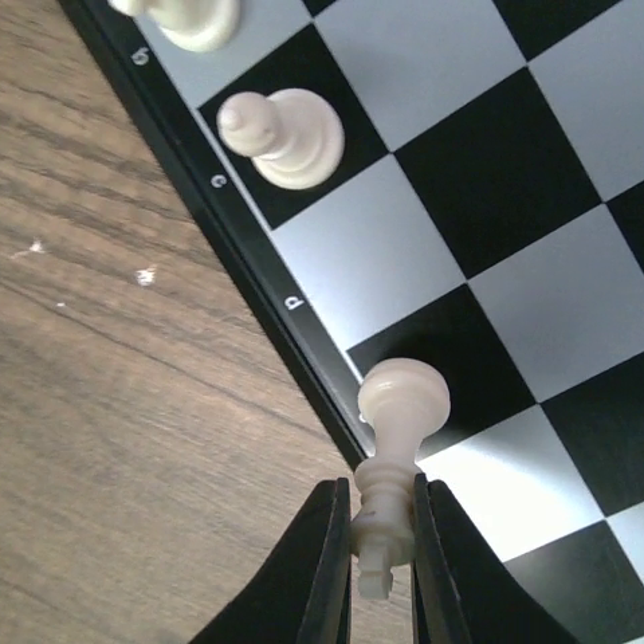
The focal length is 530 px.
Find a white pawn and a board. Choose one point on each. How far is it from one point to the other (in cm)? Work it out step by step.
White pawn: pixel (289, 130), depth: about 9.1 cm
Board: pixel (557, 218), depth: about 10.7 cm
Offset in the image plane: about 5.4 cm
Depth offset = 10.7 - 9.1 = 1.6 cm
Straight-line distance = sqrt(offset in the image plane^2 + depth offset^2) = sqrt(5.4^2 + 1.6^2) = 5.6 cm
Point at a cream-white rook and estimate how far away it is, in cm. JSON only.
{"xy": [200, 26], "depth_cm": 10.4}
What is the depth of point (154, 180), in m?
0.14
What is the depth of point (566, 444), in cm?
11.6
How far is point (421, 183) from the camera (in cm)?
11.0
